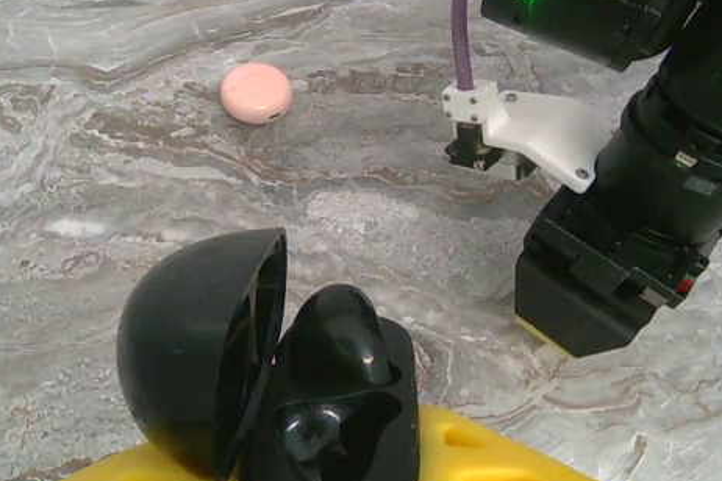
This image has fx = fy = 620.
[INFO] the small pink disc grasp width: 4.7 centimetres.
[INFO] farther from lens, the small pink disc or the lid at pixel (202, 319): The small pink disc.
